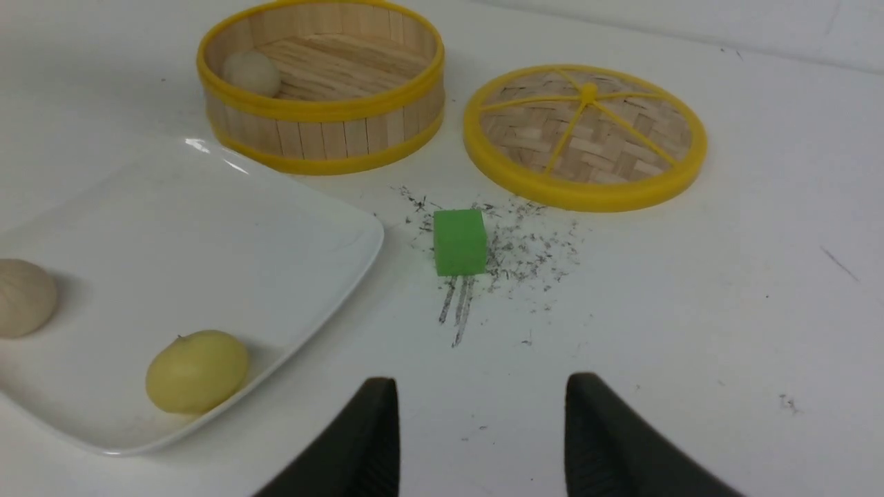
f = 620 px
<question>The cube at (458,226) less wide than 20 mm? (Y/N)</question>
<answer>N</answer>
